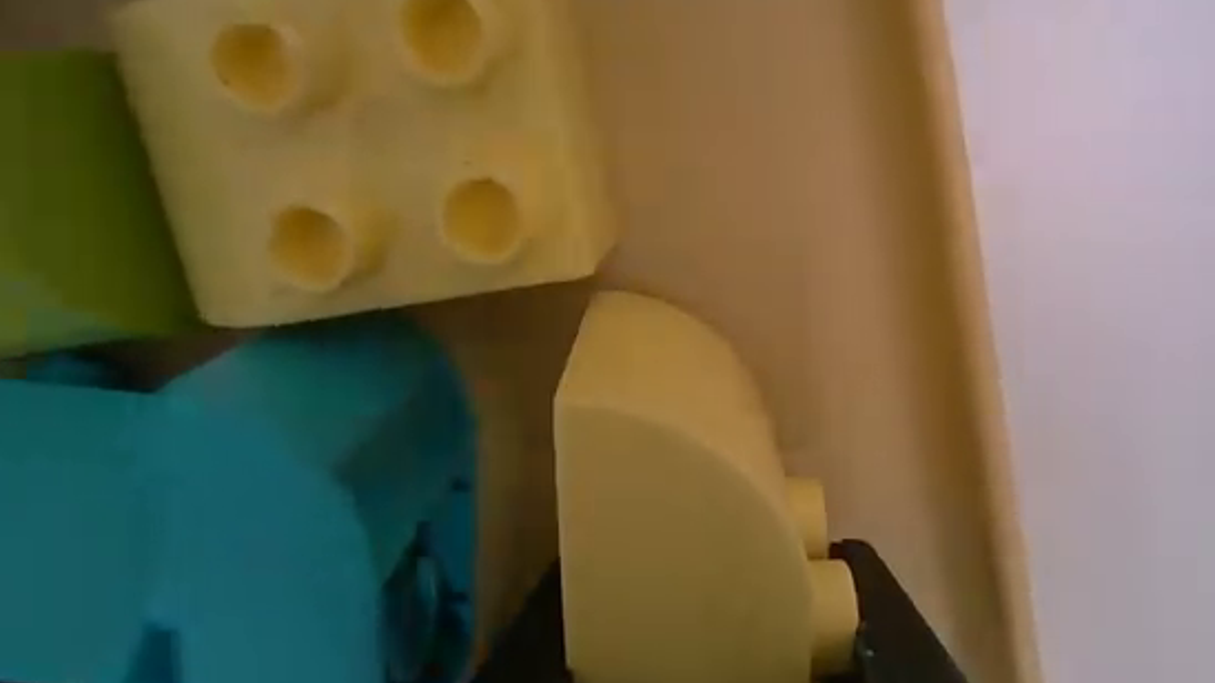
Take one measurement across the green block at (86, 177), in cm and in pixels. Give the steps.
Actual size ≈ 2.8 cm
Edges: (79, 49), (95, 339)
Size in pixels = sqrt((95 - 79)^2 + (339 - 49)^2) = 290 px
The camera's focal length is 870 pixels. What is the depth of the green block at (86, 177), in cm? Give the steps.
Distance from the camera = focal length * actual size / size in pixels = 870 * 2.8 / 290 = 8.4 cm
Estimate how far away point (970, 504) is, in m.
0.11
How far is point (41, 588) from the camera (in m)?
0.08
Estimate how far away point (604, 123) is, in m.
0.10
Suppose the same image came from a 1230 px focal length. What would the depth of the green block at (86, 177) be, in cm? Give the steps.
Distance from the camera = focal length * actual size / size in pixels = 1230 * 2.8 / 290 = 11.9 cm
